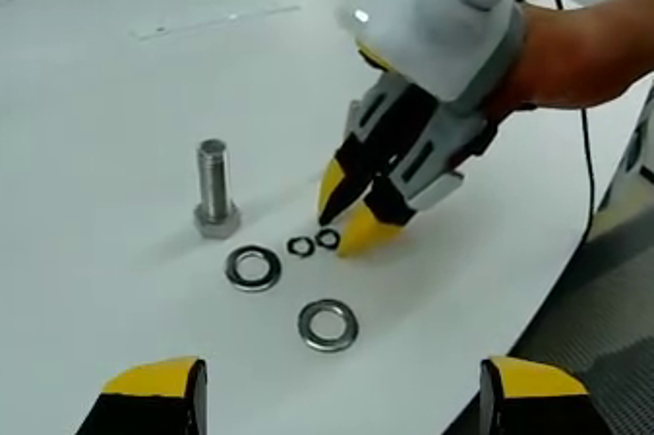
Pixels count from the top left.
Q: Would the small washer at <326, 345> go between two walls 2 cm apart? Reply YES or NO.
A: NO
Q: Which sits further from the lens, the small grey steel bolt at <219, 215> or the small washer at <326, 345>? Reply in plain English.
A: the small grey steel bolt
